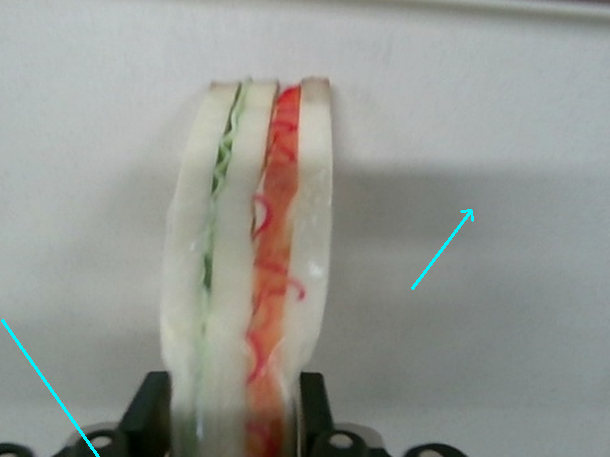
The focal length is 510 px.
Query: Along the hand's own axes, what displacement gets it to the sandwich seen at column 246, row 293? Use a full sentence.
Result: Seen from the gripper's frame, the fingertips reach the sandwich seen at column 246, row 293 by moving 0.4 cm right, 3.8 cm up and 1.2 cm back.
